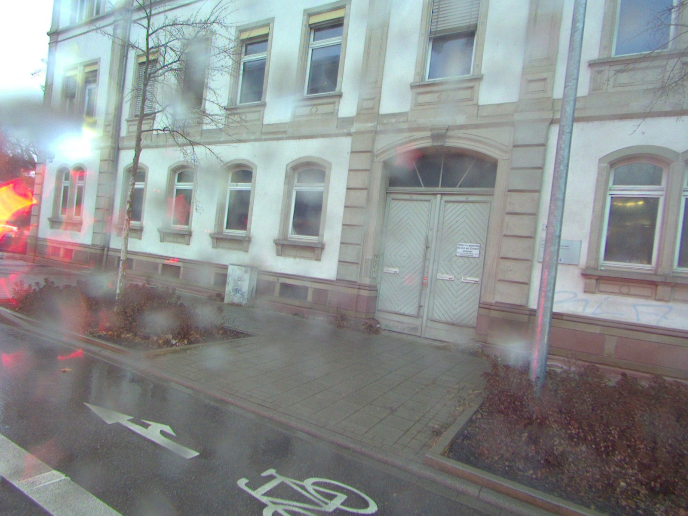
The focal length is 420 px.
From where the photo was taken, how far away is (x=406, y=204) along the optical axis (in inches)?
398

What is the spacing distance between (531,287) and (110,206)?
13.8 m

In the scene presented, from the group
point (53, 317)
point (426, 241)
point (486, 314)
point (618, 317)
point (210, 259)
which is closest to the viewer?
point (53, 317)

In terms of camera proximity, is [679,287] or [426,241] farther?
[426,241]

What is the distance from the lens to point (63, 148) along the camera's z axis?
1632 cm

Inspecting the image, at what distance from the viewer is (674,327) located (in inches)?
286

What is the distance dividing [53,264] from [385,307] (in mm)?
13817

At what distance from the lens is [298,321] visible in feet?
32.5

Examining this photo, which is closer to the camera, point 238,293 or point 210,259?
point 238,293

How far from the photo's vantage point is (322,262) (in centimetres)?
1052

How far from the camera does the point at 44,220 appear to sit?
16815 mm

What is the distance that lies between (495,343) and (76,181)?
16101mm

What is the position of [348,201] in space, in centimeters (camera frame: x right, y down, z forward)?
(8, -131, 1020)

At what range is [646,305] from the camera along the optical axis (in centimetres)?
747

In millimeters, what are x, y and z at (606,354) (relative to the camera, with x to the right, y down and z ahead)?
(4550, 1614, 7618)

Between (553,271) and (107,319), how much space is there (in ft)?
26.3

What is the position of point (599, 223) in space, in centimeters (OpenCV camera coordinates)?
(454, -58, 787)

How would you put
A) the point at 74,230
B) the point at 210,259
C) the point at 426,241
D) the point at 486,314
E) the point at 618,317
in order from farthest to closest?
the point at 74,230, the point at 210,259, the point at 426,241, the point at 486,314, the point at 618,317

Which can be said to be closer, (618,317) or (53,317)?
(53,317)

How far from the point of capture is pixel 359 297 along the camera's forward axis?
9954mm

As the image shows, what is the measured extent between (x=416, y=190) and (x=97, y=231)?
38.0ft

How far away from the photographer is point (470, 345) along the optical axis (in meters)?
8.50

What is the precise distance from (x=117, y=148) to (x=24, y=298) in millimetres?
8805
